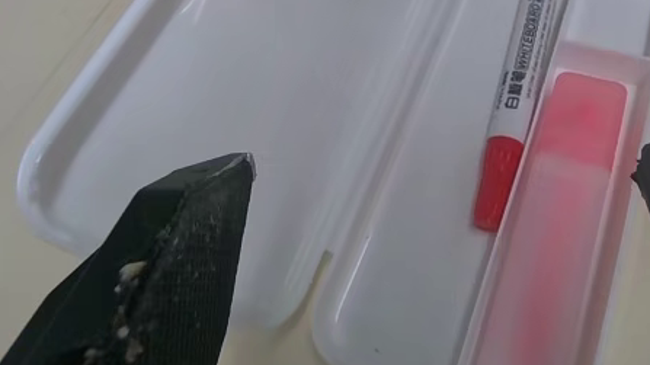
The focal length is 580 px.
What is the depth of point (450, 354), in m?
0.18
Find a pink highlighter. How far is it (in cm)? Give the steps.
Location: (525, 362)
Endpoints: (505, 232), (596, 252)
Size in the image = sqrt((596 - 505)^2 + (252 - 232)^2) = 93 px
Real size ≈ 3.0 cm
Distance from the camera = focal length * real size / size in the image = 580 * 3.0 / 93 = 18.7 cm
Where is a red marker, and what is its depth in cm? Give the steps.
Location: (538, 10)
Endpoints: (499, 83), (539, 92)
Size in the image = sqrt((539 - 499)^2 + (92 - 83)^2) = 41 px
Real size ≈ 1.5 cm
Distance from the camera = focal length * real size / size in the image = 580 * 1.5 / 41 = 21.2 cm
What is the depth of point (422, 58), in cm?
22.6
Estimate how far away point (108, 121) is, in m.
0.14
